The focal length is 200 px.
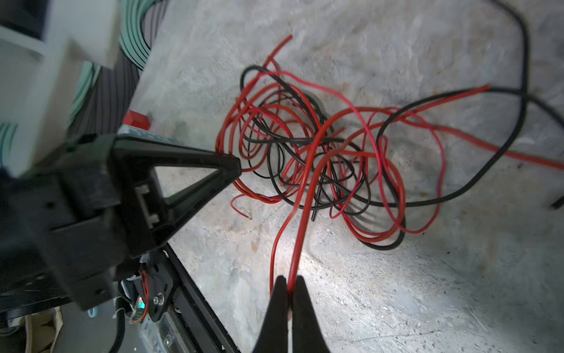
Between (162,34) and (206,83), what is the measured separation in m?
0.209

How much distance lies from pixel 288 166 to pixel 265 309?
0.143 m

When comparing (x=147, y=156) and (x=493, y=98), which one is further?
(x=493, y=98)

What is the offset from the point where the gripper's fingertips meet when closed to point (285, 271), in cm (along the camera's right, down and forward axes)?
(-0.4, 4.3, 10.8)

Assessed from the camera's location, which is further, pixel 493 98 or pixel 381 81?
pixel 381 81

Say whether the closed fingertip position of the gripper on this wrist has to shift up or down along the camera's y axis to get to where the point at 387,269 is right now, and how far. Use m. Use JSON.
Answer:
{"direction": "down", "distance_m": 0.022}

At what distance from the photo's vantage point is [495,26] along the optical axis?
0.147 meters

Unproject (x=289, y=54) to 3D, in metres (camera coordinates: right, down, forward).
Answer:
(0.000, -0.134, 0.238)

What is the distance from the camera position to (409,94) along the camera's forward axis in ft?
0.556

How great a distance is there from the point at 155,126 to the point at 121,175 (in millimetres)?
317

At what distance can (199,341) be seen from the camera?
242mm

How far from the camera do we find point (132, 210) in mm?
114

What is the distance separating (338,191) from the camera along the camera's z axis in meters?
0.182

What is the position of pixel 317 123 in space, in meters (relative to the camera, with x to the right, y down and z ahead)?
(0.028, -0.047, 0.198)

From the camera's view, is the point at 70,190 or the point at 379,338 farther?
the point at 379,338

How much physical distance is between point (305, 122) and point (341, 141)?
0.153 feet

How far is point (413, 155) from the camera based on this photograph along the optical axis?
0.162 meters

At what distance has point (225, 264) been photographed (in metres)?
0.242

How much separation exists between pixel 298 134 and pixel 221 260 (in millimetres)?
171

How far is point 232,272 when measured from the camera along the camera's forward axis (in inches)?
9.26

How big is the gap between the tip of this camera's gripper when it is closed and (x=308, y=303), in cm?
2.1

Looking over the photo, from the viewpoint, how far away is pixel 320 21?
8.78 inches

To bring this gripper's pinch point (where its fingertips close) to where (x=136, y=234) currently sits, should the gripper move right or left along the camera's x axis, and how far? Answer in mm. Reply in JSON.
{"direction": "left", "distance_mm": 91}

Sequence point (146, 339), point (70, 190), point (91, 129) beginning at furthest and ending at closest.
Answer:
point (91, 129) → point (146, 339) → point (70, 190)

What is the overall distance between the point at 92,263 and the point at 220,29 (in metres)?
0.335

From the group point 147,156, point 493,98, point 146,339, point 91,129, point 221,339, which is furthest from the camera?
point 91,129

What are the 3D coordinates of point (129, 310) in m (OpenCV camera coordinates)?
(-0.264, 0.210, 0.325)
